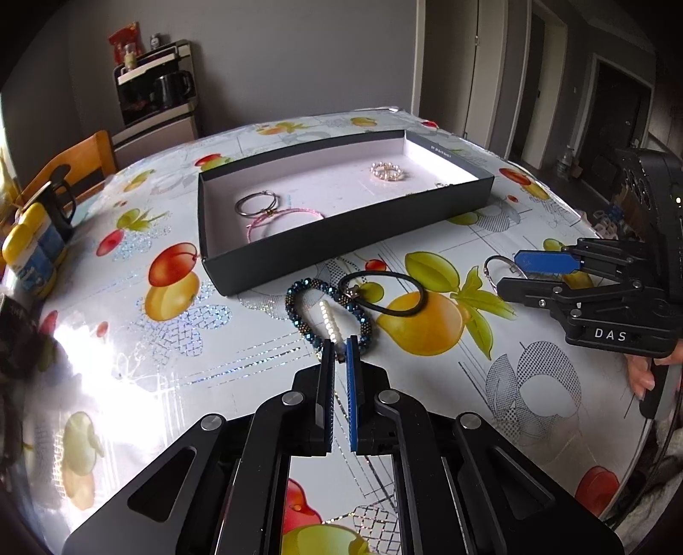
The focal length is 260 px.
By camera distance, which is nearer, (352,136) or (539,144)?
(352,136)

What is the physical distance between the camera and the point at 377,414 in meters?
0.075

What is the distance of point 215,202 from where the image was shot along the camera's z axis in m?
0.276

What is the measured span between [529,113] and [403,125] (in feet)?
10.098

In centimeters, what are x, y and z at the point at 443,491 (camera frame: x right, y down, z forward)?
(2.2, 4.6, 4.1)

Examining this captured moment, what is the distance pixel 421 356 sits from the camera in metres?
0.156

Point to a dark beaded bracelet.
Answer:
(318, 304)

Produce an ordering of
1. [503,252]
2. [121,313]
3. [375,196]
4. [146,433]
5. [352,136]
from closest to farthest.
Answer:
1. [146,433]
2. [121,313]
3. [503,252]
4. [375,196]
5. [352,136]

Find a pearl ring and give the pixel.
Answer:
(386, 171)

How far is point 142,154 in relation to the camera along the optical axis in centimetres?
73.9

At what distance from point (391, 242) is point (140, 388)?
0.237 meters

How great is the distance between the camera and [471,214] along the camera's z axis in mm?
260

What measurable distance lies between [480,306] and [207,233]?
237mm

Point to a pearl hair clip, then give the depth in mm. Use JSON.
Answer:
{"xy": [330, 321], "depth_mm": 166}

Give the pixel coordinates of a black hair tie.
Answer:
[384,290]

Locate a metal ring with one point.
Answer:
(256, 203)

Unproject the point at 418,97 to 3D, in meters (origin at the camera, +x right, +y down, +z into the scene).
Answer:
(0.508, -1.225, 1.373)

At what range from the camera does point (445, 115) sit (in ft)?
6.114

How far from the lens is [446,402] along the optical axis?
0.135 metres

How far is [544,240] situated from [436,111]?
7.210ft

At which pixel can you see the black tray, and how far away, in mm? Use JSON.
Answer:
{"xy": [342, 231], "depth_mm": 196}

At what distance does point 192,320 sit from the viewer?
0.175m
